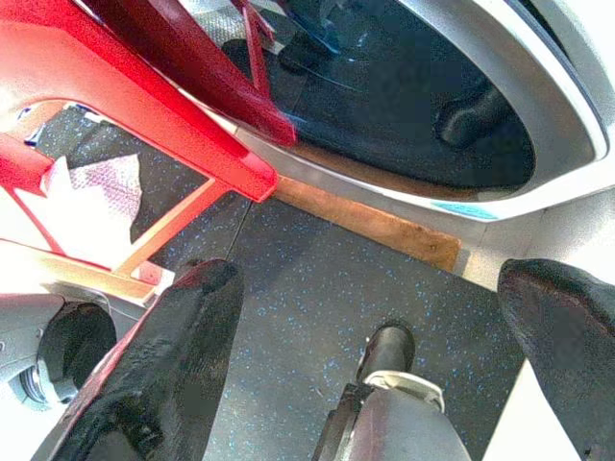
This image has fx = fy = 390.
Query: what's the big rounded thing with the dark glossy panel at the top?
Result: It looks like the door of a front-loading washer or dryer.
Query: Which one is closer to the lens, the spot at pixel (184, 137) or the red stool located at (145, 78), in this image?
Result: The red stool located at (145, 78).
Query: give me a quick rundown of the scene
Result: The wrist camera looks down at a speckled dark floor, with black gripper fingers at the lower edges. A silver-framed appliance door with dark glass fills the top, and a piece of wood lies along the floor below it. Bright red furniture that looks like a stool or chair stands on the left, with a pale patterned cloth near its legs.
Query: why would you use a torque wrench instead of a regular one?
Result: It lets you tighten a bolt to a set torque, so you don't over- or under-tighten it.
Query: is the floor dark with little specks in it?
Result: Yes, it's a dark floor with small light and bluish specks.
